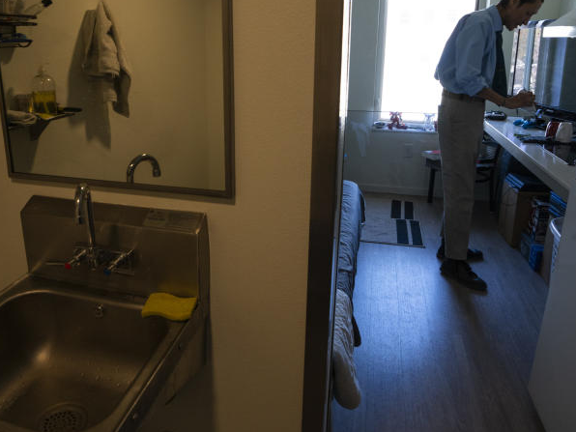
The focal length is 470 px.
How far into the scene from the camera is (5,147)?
4.09 feet

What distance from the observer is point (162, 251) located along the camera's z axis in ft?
3.77

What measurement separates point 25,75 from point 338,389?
1.30m

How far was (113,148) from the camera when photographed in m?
1.19

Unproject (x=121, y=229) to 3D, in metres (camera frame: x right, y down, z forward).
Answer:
(-0.42, 0.03, 1.17)

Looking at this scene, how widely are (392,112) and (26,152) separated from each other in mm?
3829

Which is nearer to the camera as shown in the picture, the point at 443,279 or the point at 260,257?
the point at 260,257

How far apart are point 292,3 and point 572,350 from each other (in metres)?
1.53

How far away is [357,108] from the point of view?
4883 millimetres

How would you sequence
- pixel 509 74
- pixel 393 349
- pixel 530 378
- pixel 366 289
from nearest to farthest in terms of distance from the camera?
pixel 530 378 < pixel 393 349 < pixel 366 289 < pixel 509 74

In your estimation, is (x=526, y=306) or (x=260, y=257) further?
(x=526, y=306)

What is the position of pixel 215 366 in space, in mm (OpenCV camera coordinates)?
(-202, 409, 1301)

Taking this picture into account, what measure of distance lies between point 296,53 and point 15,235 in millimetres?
987

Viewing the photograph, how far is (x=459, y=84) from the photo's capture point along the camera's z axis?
2783mm

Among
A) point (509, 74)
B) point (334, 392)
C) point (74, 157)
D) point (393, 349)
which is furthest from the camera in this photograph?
point (509, 74)

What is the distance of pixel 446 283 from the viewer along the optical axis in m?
3.15

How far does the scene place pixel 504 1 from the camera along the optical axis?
2.77m

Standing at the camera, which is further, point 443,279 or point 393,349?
point 443,279

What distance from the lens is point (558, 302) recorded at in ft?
6.05

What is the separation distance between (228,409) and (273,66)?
0.94 metres

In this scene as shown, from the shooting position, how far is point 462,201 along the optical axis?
3.04 m

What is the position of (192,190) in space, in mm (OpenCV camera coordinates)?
(-234, -62, 1132)

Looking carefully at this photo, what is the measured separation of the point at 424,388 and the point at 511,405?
1.16 feet
